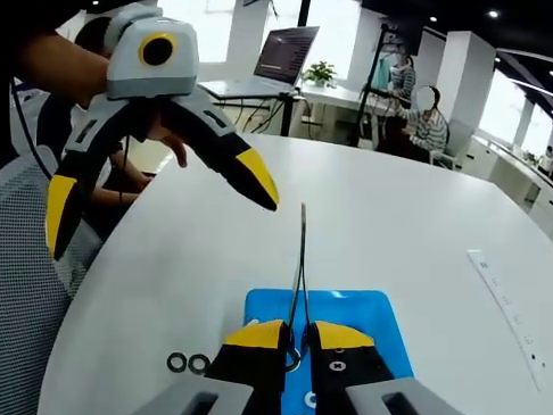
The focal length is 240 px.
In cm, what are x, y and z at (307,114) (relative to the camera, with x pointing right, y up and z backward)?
(43.9, 138.3, -335.2)

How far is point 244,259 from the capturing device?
0.280 meters

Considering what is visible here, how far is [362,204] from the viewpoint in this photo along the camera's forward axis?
42.0 centimetres

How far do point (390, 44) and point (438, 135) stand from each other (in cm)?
88.4

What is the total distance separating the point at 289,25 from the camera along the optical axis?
3175 millimetres

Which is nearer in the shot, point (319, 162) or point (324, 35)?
point (319, 162)

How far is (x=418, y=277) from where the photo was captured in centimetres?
27.5

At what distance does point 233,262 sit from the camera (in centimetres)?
27.5

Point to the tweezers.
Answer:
[302,265]

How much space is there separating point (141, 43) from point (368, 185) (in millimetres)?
473

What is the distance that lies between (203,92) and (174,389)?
0.713 ft

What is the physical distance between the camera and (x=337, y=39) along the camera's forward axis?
3.287 meters

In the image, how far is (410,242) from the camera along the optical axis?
337 mm

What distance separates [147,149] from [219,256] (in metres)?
2.622

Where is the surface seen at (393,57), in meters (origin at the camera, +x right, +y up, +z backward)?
(0.848, 1.160, -1.411)

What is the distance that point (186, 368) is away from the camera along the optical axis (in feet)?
0.528

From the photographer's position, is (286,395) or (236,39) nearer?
(286,395)

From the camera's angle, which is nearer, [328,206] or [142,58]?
[142,58]
